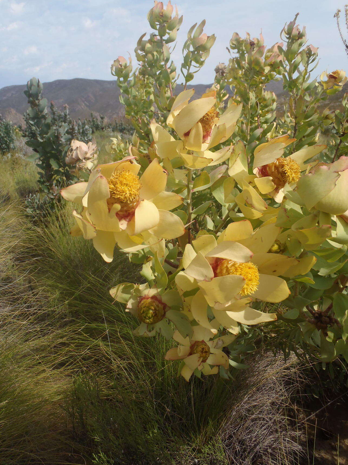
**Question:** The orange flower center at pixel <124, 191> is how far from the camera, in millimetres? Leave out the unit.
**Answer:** 354

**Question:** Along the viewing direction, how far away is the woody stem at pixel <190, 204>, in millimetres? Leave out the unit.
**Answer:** 461

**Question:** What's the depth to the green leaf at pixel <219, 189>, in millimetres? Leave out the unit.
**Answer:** 457

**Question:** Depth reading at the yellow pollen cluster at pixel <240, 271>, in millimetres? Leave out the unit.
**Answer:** 349

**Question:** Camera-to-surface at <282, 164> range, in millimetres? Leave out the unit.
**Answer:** 418

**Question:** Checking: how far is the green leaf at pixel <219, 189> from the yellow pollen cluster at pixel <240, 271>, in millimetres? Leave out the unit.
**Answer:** 138

